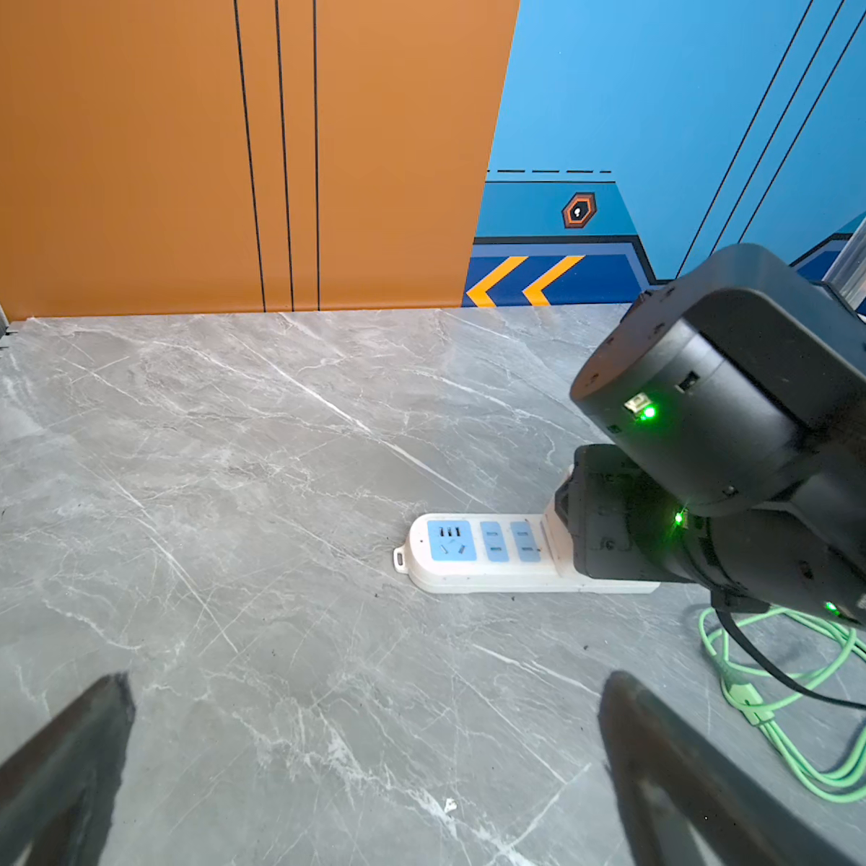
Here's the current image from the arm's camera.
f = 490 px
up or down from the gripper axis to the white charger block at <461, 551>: Down.
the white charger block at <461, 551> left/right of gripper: Right.
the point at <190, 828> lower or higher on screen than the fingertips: Lower.
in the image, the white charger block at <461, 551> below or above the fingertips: Above.
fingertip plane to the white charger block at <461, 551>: 217 millimeters.
